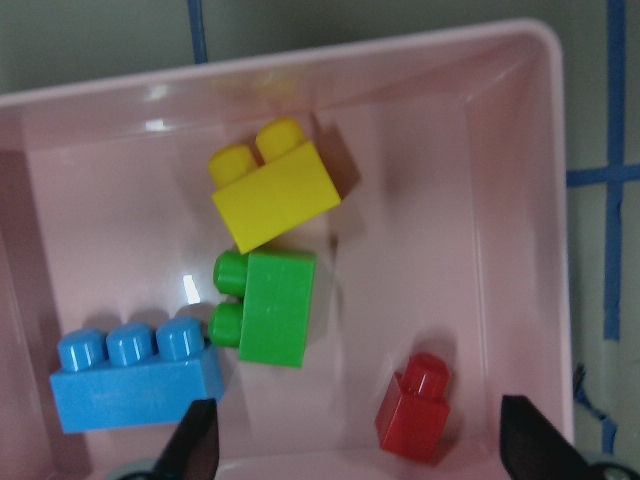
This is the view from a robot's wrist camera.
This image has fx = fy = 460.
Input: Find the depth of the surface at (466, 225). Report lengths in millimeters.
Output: ~280 millimeters
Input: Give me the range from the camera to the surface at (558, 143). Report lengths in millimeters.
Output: ~178 millimeters
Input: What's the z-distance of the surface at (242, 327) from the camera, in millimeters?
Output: ~262 millimeters
